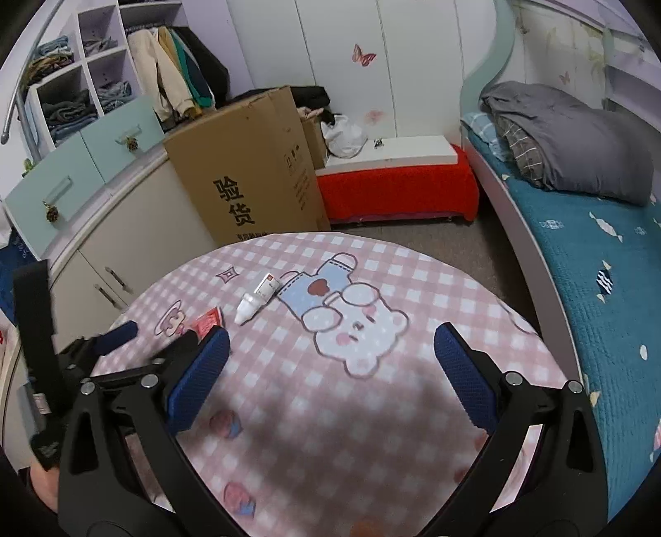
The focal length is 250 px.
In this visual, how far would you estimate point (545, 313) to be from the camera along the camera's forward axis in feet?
1.630

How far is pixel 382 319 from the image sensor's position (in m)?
0.203

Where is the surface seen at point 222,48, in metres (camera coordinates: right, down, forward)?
(-0.601, -1.124, 0.944)

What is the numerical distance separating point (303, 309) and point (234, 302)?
0.081 metres

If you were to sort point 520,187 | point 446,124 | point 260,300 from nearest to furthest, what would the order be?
point 260,300 → point 520,187 → point 446,124

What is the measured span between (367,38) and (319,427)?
1444 millimetres

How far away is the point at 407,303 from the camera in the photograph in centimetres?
20.7

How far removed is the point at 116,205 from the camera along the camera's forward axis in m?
0.602

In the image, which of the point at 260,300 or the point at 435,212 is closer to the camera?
the point at 260,300

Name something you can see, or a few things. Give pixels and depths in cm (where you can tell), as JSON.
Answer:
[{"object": "tube", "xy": [256, 300], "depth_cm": 22.8}, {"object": "teal sheet", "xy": [599, 264]}, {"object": "red-covered bench", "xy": [397, 190], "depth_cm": 113.8}, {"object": "wrapper", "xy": [209, 322]}, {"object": "tall cardboard box", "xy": [252, 186], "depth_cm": 84.9}]

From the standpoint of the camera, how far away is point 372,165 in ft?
3.733

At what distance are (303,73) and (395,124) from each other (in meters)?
0.576

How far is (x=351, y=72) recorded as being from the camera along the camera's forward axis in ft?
3.538

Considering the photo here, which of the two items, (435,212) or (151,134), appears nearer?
(151,134)

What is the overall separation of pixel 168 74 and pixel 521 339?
129.1cm

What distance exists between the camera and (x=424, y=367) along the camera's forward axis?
0.538ft

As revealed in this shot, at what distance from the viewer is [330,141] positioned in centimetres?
115.9

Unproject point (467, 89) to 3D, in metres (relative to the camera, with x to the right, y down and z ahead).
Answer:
(0.710, -0.866, 0.992)
